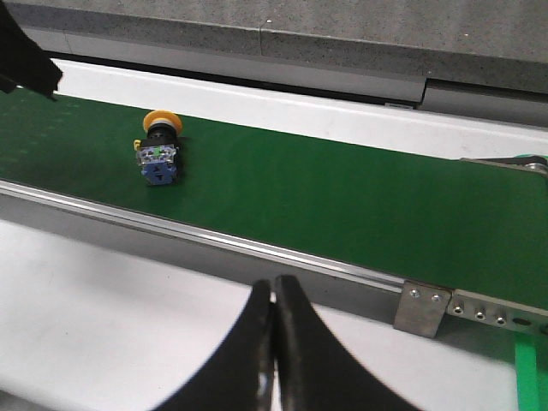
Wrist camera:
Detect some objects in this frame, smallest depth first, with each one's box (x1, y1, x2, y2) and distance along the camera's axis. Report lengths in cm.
metal bracket: [447, 289, 548, 337], 29.4 cm
green conveyor belt: [515, 333, 548, 411], 30.0 cm
green strap: [515, 333, 541, 411], 30.2 cm
metal bracket: [394, 281, 451, 338], 32.4 cm
green conveyor belt: [0, 90, 548, 309], 34.1 cm
blue motor with orange wheel: [134, 110, 182, 186], 37.5 cm
metal bracket: [461, 155, 548, 178], 39.4 cm

